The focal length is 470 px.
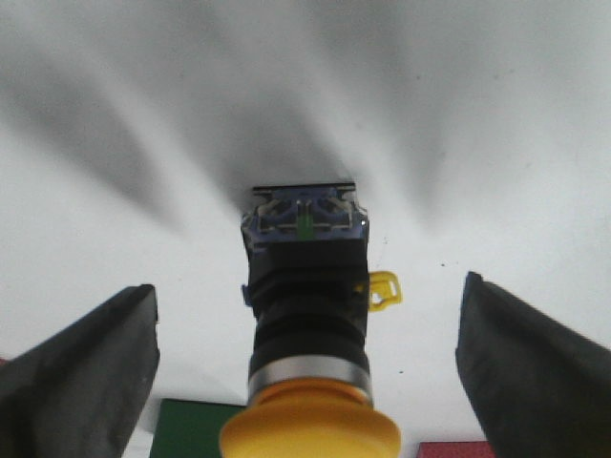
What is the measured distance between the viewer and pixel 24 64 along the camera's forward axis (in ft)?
0.375

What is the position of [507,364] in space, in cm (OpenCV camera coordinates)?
(3.9, 3.0, 9.1)

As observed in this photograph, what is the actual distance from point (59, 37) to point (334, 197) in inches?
3.06

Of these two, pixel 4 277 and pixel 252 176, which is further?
pixel 4 277

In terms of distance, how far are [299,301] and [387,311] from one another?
0.082 metres

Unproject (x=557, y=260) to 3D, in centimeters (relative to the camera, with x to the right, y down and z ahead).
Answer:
(8.4, 1.7, 15.8)

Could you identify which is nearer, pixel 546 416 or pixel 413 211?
pixel 546 416

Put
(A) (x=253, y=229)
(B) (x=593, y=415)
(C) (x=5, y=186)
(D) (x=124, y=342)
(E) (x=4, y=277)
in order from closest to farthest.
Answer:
(B) (x=593, y=415), (D) (x=124, y=342), (A) (x=253, y=229), (C) (x=5, y=186), (E) (x=4, y=277)

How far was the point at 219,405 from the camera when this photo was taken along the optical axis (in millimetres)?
228

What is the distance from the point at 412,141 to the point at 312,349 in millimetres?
62

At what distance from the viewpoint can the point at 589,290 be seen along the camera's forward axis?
16.9cm

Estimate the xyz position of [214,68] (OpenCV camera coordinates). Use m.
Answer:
(-0.022, -0.034, 0.113)

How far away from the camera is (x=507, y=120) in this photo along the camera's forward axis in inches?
4.81

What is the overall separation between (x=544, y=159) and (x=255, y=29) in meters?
0.085

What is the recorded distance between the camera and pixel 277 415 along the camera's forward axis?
8.7 centimetres

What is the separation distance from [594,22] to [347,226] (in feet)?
0.236

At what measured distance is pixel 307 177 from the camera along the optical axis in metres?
0.136

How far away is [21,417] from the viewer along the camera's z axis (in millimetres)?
63

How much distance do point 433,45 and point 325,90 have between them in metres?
0.027

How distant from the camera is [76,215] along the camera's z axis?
14.9cm

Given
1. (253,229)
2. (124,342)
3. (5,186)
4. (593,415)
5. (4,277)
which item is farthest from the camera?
(4,277)

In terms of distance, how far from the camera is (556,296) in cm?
17.2

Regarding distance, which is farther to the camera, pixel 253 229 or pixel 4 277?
pixel 4 277
